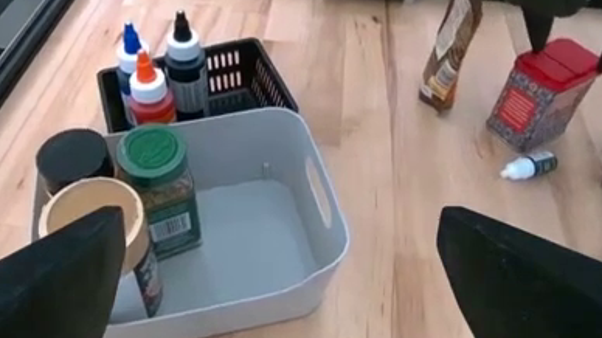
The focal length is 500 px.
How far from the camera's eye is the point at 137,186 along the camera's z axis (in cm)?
30.5

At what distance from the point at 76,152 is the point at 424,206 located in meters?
0.28

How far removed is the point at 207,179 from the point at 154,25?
0.25m

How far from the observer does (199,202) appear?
16.31 inches

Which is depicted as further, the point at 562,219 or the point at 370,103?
the point at 370,103

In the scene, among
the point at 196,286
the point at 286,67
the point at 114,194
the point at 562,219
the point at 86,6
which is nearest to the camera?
the point at 114,194

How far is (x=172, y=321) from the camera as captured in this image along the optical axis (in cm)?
31.0

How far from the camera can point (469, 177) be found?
45.7 cm

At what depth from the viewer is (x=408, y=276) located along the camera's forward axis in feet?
1.28

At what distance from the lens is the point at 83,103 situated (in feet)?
1.57

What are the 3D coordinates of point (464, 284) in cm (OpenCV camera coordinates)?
(3.1, 2.2, 10.2)

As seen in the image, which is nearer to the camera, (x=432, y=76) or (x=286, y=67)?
(x=432, y=76)

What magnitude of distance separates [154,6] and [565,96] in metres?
0.45

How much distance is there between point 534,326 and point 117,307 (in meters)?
0.32

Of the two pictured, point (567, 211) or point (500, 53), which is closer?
point (567, 211)

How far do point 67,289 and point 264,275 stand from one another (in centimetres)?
30.9

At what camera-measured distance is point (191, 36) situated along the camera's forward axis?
1.306 ft

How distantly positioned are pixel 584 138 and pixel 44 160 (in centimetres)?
46.5

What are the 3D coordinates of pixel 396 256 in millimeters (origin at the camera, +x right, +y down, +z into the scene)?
(71, 67, 401)

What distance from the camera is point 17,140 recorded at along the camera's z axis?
443 millimetres

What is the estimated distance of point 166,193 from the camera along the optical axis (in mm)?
316

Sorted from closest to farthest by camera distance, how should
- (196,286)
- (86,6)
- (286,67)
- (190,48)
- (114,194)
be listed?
1. (114,194)
2. (196,286)
3. (190,48)
4. (286,67)
5. (86,6)

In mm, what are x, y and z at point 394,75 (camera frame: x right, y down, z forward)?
(96, -99, 537)
